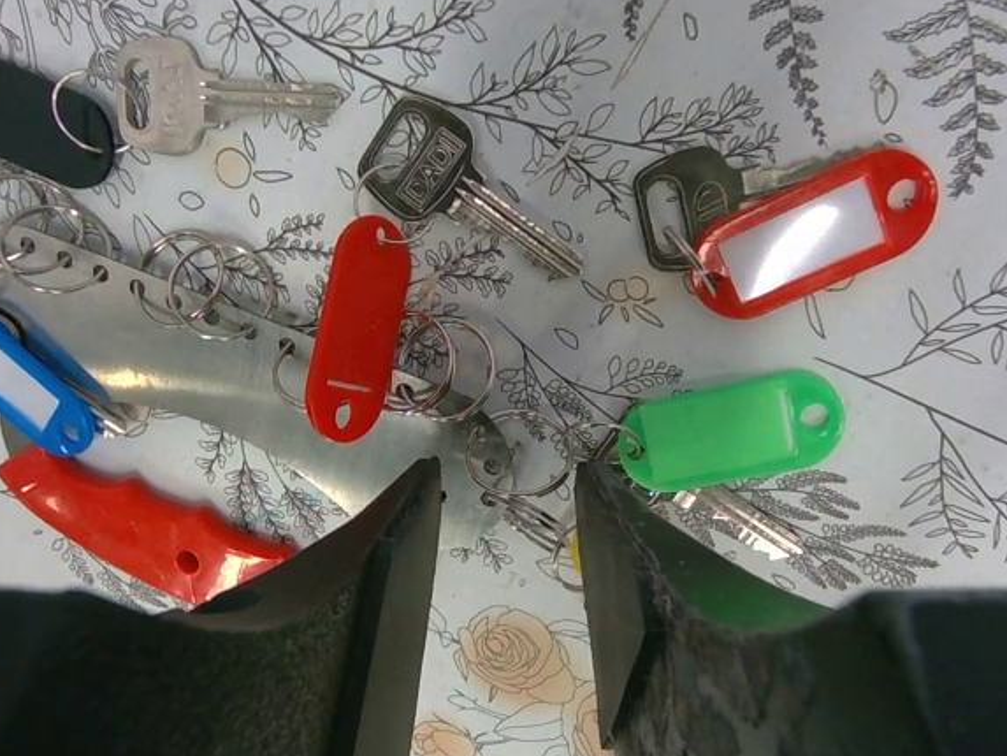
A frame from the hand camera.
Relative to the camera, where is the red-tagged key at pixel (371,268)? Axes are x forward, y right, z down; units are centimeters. (14.5, -3.0, -2.5)
